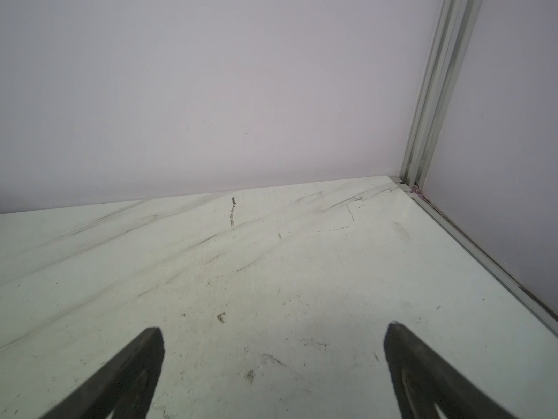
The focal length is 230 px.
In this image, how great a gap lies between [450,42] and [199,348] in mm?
473

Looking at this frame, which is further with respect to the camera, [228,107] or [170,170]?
[170,170]

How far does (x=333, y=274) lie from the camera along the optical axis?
0.855 feet

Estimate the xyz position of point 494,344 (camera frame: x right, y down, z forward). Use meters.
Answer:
(0.177, 0.104, 0.202)

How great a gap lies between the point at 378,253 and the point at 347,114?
225mm

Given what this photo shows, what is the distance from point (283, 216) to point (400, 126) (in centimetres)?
26.4

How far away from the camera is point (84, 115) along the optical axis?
1.105 feet

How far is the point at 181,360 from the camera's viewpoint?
7.58 inches

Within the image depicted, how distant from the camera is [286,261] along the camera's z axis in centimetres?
27.7

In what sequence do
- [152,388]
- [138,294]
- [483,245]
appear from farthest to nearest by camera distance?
[483,245]
[138,294]
[152,388]

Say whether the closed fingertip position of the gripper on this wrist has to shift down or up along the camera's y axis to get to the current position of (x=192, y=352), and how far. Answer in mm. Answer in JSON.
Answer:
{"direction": "down", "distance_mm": 63}

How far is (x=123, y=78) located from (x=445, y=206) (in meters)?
0.532

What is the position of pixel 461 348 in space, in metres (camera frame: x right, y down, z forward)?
(0.149, 0.106, 0.200)

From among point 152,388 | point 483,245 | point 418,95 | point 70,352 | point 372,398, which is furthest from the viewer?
point 418,95

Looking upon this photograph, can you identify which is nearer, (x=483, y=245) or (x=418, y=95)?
(x=483, y=245)

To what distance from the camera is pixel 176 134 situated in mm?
369

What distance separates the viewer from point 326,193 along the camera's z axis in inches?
15.32

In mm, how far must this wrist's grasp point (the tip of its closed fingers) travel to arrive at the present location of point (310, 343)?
128

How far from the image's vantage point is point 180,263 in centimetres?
27.5

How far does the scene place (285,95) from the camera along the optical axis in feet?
1.187

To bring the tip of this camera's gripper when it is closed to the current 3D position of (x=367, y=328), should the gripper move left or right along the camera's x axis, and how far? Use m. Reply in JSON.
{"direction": "right", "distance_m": 0.082}

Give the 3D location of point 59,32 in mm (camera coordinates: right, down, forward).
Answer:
(-282, -212, 285)

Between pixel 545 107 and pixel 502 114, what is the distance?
43mm

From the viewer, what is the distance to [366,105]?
0.389m

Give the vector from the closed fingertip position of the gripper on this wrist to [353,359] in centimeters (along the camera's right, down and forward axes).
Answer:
(6.4, 6.5, 9.9)

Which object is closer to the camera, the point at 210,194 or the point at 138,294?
the point at 138,294

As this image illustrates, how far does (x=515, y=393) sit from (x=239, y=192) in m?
0.357
